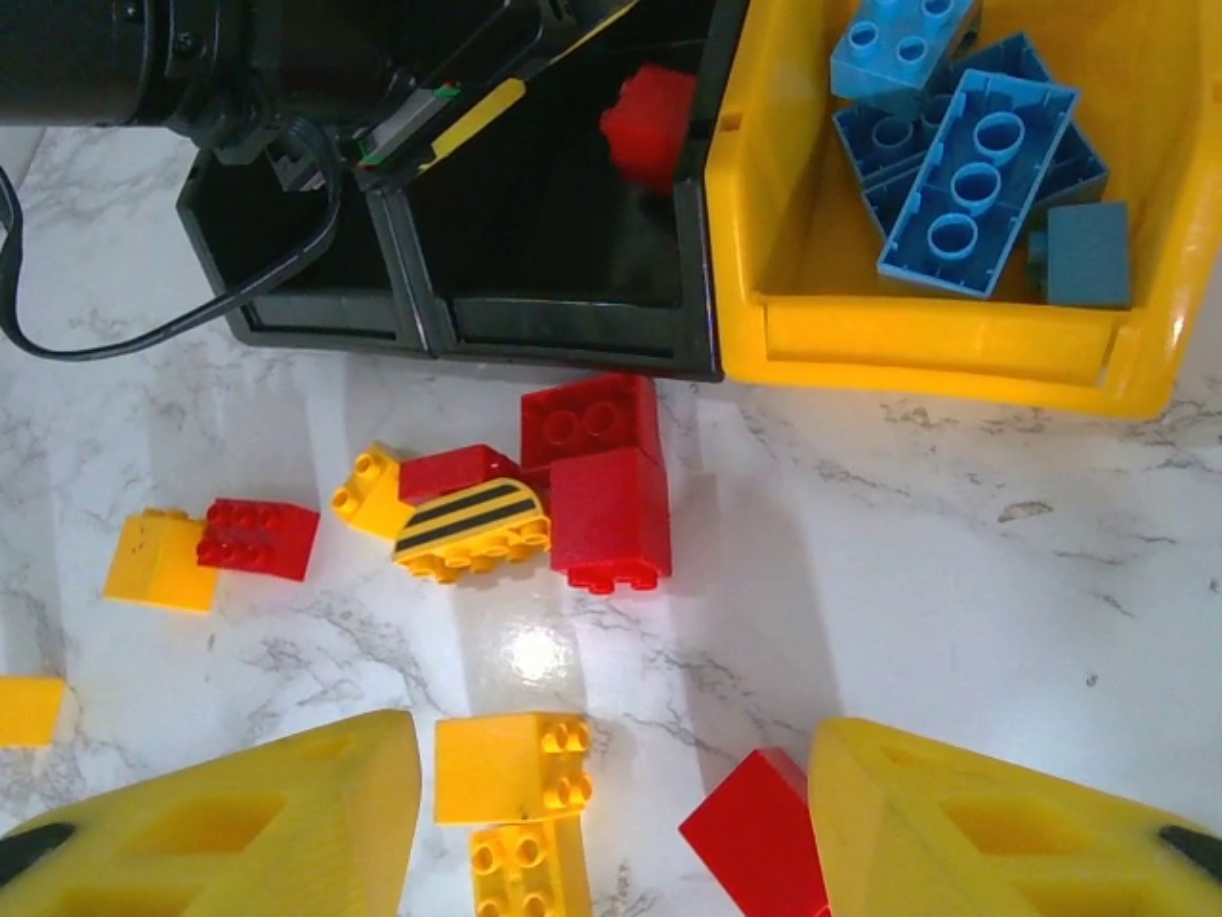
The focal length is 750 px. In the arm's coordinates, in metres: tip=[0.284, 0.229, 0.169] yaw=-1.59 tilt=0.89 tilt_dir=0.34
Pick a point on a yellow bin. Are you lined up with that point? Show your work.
Yellow bin: at (808, 314)
Where the gripper would land if lowered vertically: (827, 762)
Gap right in the image ≈ 0.016 m (measured in the arm's xy plane; from this camera angle, the point appears left of the landing spot)
Gap up in the image ≈ 0.123 m
Image right, in the arm's axes = (cos(yaw), sin(yaw)) = (cos(-1.59), sin(-1.59)) = (-0.019, -1.000)
Image up, in the arm's axes = (-sin(yaw), cos(yaw)) = (1.000, -0.019)
Move = gap right * image right + gap up * image up = 0.016 * (-0.019, -1.000) + 0.123 * (1.000, -0.019) = (0.123, -0.018) m
Goal = tip + move = (0.284, 0.229) + (0.123, -0.018) = (0.407, 0.211) m
Distance to move = sqrt(0.123^2 + (-0.018)^2) = 0.124 m
Lined up (within 0.02 m)? 0.124 >= 0.02, so no
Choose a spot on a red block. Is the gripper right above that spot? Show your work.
Red block: at (252, 535)
Where the gripper would land if lowered vertically: (827, 762)
Gap right in the image ≈ -0.229 m
Gap up in the image ≈ 0.092 m
Image right, in the arm's axes = (cos(yaw), sin(yaw)) = (cos(-1.59), sin(-1.59)) = (-0.019, -1.000)
Image up, in the arm's axes = (-sin(yaw), cos(yaw)) = (1.000, -0.019)
Move = gap right * image right + gap up * image up = -0.229 * (-0.019, -1.000) + 0.092 * (1.000, -0.019) = (0.096, 0.227) m
Goal = tip + move = (0.284, 0.229) + (0.096, 0.227) = (0.380, 0.456) m
Distance to move = sqrt(0.096^2 + 0.227^2) = 0.246 m
Lined up (within 0.02 m)? 0.246 >= 0.02, so no
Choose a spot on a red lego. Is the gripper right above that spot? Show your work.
Red lego: at (434, 476)
Where the gripper would land if lowered vertically: (827, 762)
Gap right in the image ≈ -0.126 m
Gap up in the image ≈ 0.099 m
Image right, in the arm's axes = (cos(yaw), sin(yaw)) = (cos(-1.59), sin(-1.59)) = (-0.019, -1.000)
Image up, in the arm's axes = (-sin(yaw), cos(yaw)) = (1.000, -0.019)
Move = gap right * image right + gap up * image up = -0.126 * (-0.019, -1.000) + 0.099 * (1.000, -0.019) = (0.101, 0.124) m
Goal = tip + move = (0.284, 0.229) + (0.101, 0.124) = (0.385, 0.353) m
Distance to move = sqrt(0.101^2 + 0.124^2) = 0.160 m
Lined up (within 0.02 m)? 0.160 >= 0.02, so no
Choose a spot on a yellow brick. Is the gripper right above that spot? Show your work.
Yellow brick: at (510, 768)
Where the gripper would land if lowered vertically: (827, 762)
Gap right in the image ≈ -0.091 m
Gap up in the image ≈ -0.002 m
Image right, in the arm's axes = (cos(yaw), sin(yaw)) = (cos(-1.59), sin(-1.59)) = (-0.019, -1.000)
Image up, in the arm's axes = (-sin(yaw), cos(yaw)) = (1.000, -0.019)
Move = gap right * image right + gap up * image up = -0.091 * (-0.019, -1.000) + (-0.002) * (1.000, -0.019) = (0.000, 0.091) m
Goal = tip + move = (0.284, 0.229) + (0.000, 0.091) = (0.284, 0.320) m
Distance to move = sqrt(0.000^2 + 0.091^2) = 0.091 m
Lined up (within 0.02 m)? 0.091 >= 0.02, so no
